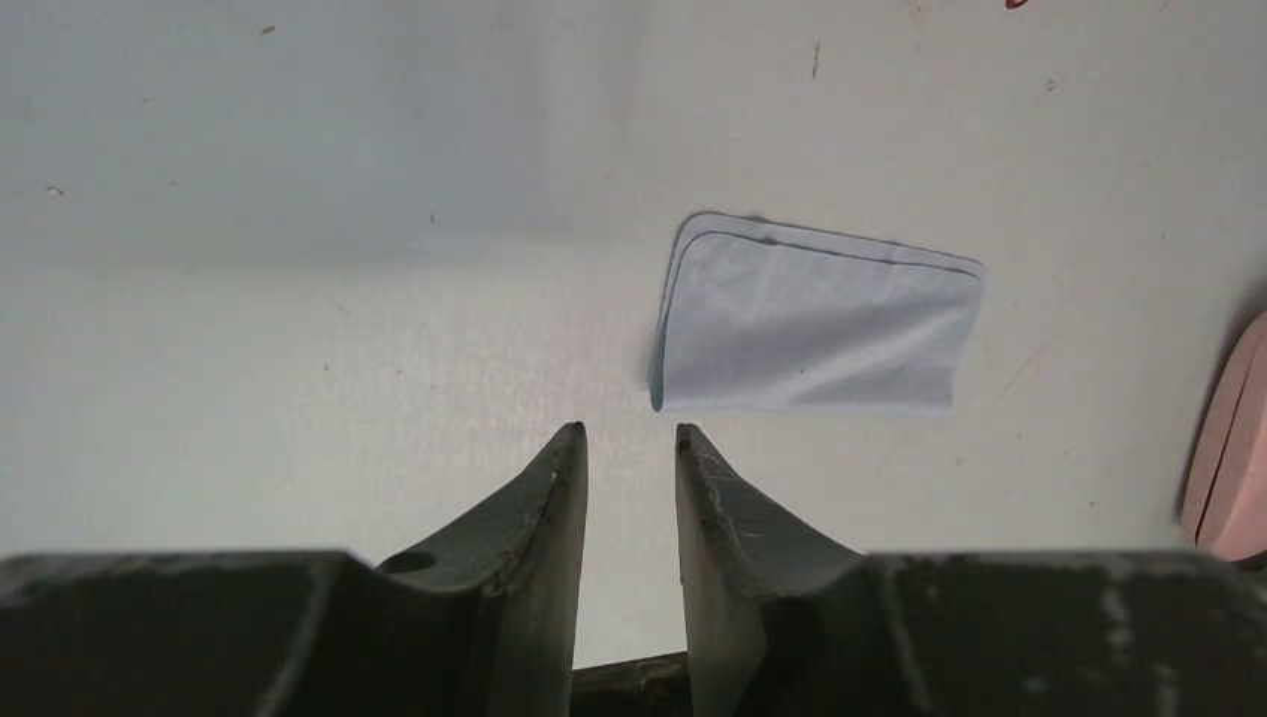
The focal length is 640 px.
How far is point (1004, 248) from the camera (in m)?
0.260
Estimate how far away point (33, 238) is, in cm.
14.9
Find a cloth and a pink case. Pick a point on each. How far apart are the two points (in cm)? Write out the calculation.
Cloth: at (816, 320), depth ~ 23.8 cm
Pink case: at (1225, 501), depth ~ 35.4 cm
Difference in the image plane ~ 27.7 cm
Depth difference = 35.4 - 23.8 = 11.6 cm
Total distance = sqrt(difference in the image plane**2 + depth difference**2) = sqrt(27.7**2 + 11.6**2) = 30.0 cm
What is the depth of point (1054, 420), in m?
0.313
